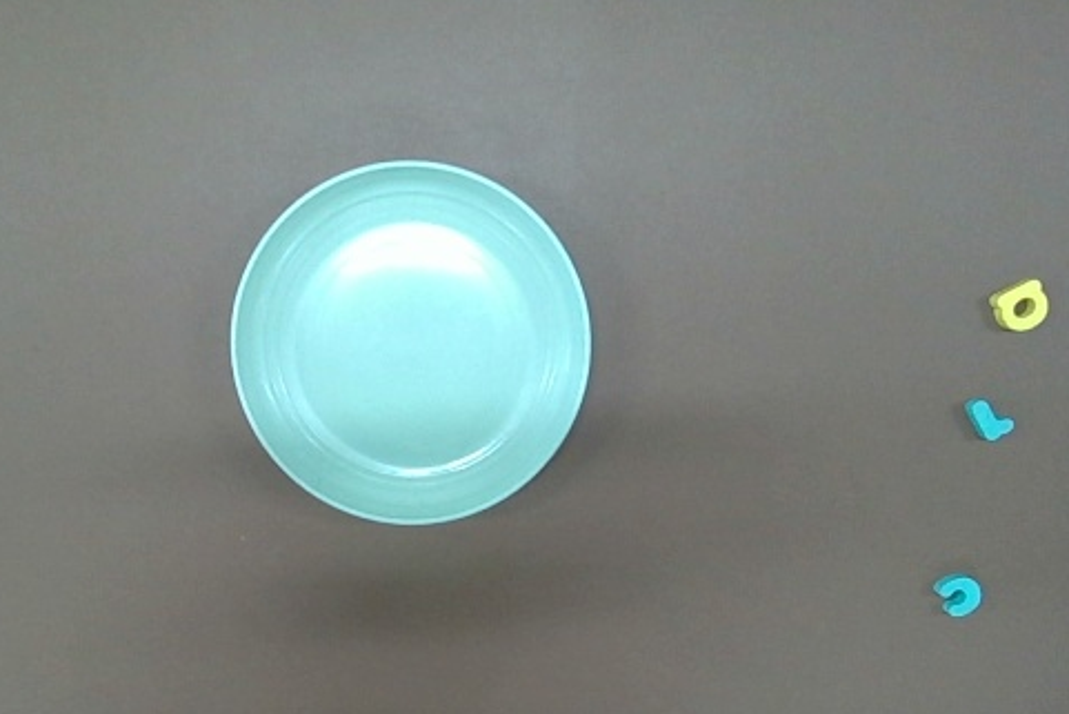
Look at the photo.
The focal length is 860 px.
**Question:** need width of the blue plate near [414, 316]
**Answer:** about 196 millimeters

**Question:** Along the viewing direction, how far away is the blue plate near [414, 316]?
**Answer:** about 486 millimeters

